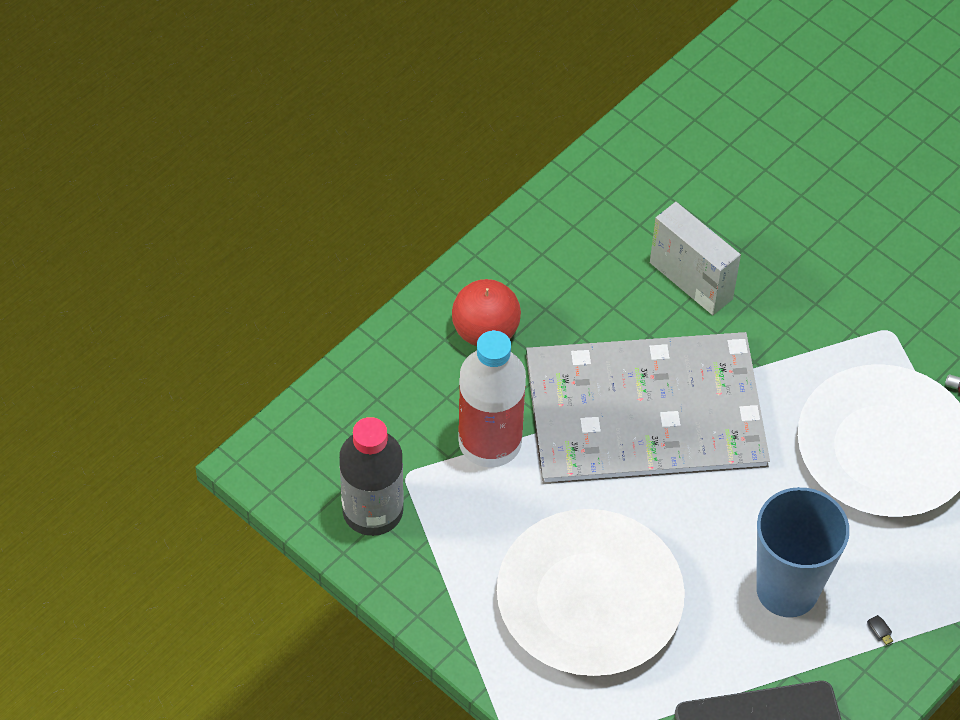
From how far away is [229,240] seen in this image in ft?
11.453

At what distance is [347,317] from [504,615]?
49.73 inches

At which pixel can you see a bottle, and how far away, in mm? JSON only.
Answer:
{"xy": [491, 402], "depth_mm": 2223}

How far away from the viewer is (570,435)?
2.324 metres

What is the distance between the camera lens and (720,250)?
93.07 inches

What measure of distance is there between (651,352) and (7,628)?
1.142 meters

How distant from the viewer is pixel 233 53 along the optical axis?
367.6 centimetres

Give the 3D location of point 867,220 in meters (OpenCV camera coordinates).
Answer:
(0.385, -0.138, 2.481)

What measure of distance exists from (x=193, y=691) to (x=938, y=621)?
1177mm

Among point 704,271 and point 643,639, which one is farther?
point 704,271

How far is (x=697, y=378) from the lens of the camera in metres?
2.361

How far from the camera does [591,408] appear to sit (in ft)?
7.678

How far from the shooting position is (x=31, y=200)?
352.3 centimetres

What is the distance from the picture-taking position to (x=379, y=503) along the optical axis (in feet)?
7.312

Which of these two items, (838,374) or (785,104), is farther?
(785,104)

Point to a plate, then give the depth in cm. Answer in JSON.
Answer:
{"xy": [590, 592], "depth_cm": 224.2}

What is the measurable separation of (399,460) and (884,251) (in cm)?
56.8

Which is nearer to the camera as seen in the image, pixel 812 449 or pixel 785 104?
pixel 812 449

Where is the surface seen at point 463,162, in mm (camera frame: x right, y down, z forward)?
(-24, -282, 3573)
